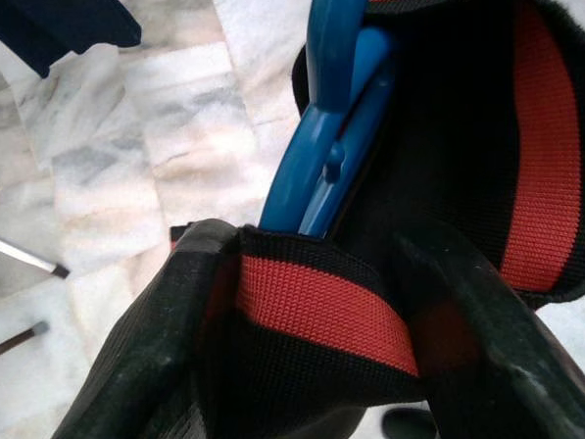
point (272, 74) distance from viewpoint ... 40 inches.
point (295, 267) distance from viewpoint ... 3 inches.
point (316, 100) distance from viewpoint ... 3 inches.
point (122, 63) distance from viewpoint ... 43 inches.
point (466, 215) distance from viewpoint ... 4 inches.
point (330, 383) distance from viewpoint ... 3 inches.
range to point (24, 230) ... 39 inches.
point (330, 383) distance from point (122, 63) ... 48 inches.
